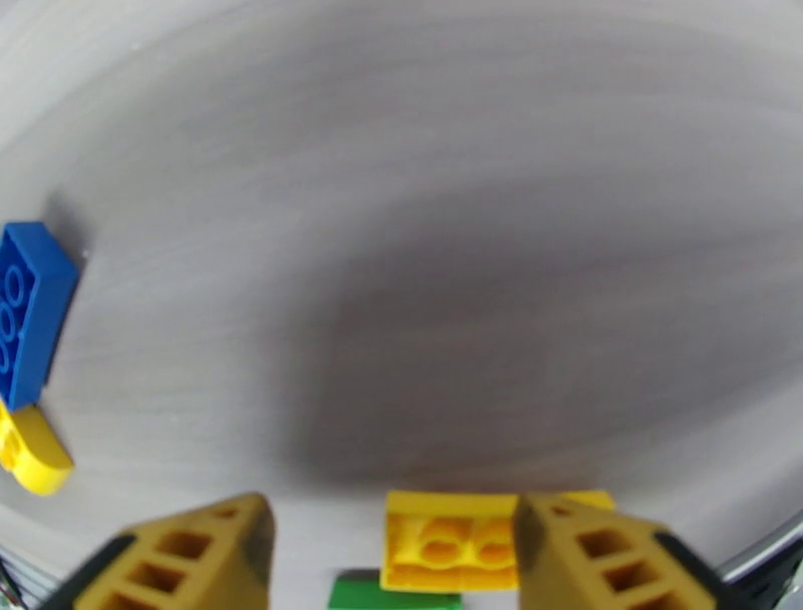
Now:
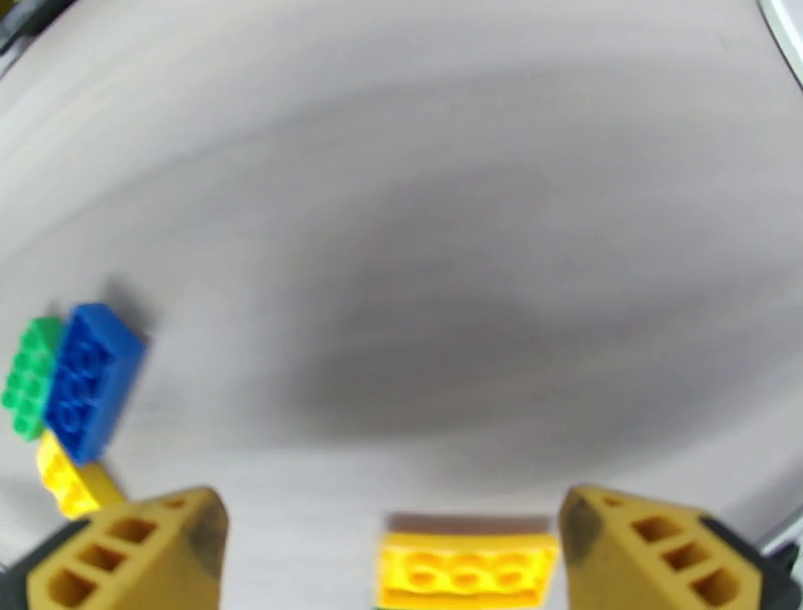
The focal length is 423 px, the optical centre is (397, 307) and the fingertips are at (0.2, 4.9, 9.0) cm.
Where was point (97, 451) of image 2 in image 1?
[35, 395]
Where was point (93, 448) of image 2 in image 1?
[25, 390]
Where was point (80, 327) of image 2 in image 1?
[10, 248]
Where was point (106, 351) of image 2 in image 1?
[32, 273]
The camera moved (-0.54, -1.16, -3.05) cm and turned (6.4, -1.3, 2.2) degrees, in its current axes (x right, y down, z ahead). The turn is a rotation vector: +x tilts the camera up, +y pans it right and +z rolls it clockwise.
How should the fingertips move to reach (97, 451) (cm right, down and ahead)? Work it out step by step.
In image 1: (35, 395)
Lens distortion: too large to triangulate
Estimated depth ≈ 13.7 cm
Right of the camera ≈ -13.1 cm
Down from the camera ≈ 6.3 cm
From the fingertips = (right, down, depth) − fingertips = (-13.1, 6.3, 13.7) − (0.2, 4.9, 9.0) = (-13.3, 1.4, 4.7) cm
Is that point where the fingertips would close? no
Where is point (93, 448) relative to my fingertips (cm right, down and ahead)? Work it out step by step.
In image 1: (25, 390)
Lens distortion: too large to triangulate
Estimated depth ≈ 13.3 cm
Right of the camera ≈ -13.0 cm
Down from the camera ≈ 6.0 cm
From the fingertips = (right, down, depth) − fingertips = (-13.0, 6.0, 13.3) − (0.2, 4.9, 9.0) = (-13.2, 1.1, 4.3) cm
Is that point where the fingertips would close? no
